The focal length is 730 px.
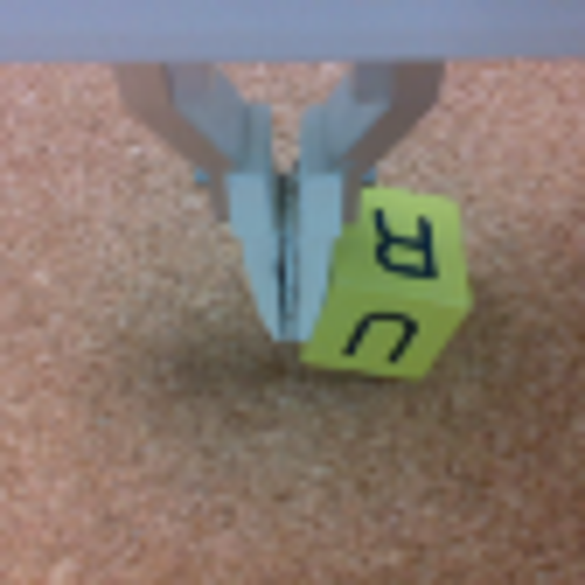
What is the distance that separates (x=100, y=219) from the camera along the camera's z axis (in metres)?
0.251

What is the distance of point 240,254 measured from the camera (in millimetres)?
233

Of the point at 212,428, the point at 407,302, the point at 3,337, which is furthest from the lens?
the point at 3,337

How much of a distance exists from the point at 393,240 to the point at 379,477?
59mm

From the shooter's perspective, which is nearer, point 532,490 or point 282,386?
point 532,490

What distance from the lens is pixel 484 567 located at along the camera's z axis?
0.550 ft

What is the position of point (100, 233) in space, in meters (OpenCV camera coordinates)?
(-0.067, -0.020, 0.247)

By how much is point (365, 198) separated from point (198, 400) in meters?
0.073

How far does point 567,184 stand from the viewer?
0.744 ft

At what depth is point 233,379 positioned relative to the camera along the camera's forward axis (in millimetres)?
207

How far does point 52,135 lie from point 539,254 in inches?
7.21

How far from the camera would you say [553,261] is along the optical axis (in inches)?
8.34

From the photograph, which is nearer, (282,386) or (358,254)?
(358,254)

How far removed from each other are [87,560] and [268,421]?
5.6 centimetres

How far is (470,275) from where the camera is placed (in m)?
0.214

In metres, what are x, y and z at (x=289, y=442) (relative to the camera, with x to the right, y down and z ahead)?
(-0.003, 0.039, 0.193)

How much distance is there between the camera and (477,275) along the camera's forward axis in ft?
0.700

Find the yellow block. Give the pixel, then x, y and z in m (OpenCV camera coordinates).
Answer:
(379, 289), at (0.018, -0.001, 0.166)
